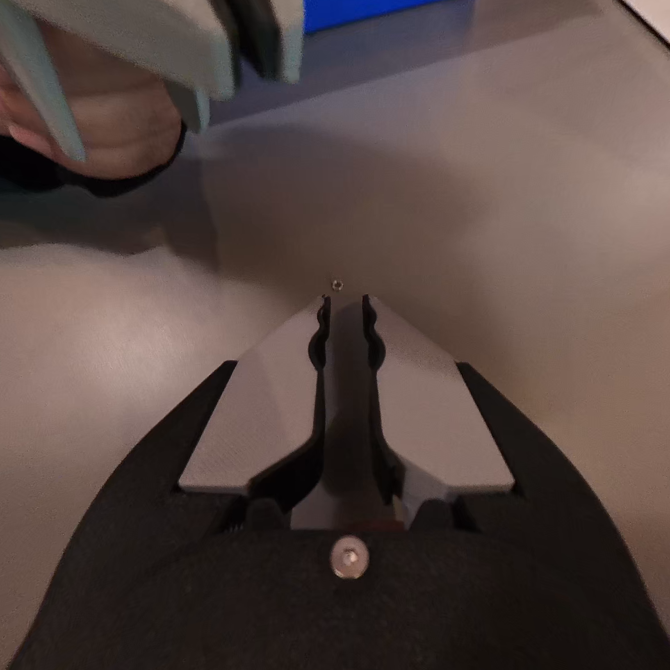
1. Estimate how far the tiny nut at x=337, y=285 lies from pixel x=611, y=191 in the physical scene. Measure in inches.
approx. 6.4 in
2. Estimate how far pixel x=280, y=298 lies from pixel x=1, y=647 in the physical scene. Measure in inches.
approx. 6.7 in
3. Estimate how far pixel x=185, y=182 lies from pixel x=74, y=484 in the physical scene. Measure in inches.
approx. 6.2 in
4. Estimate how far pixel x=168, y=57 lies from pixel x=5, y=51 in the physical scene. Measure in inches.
approx. 2.0 in
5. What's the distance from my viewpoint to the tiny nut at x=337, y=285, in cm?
approx. 16.8 cm
